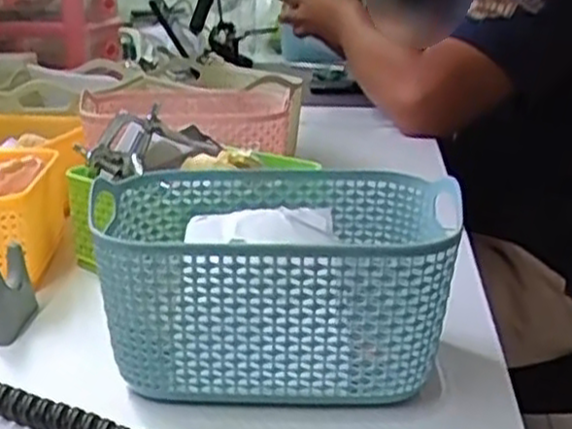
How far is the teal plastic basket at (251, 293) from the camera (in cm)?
38.5
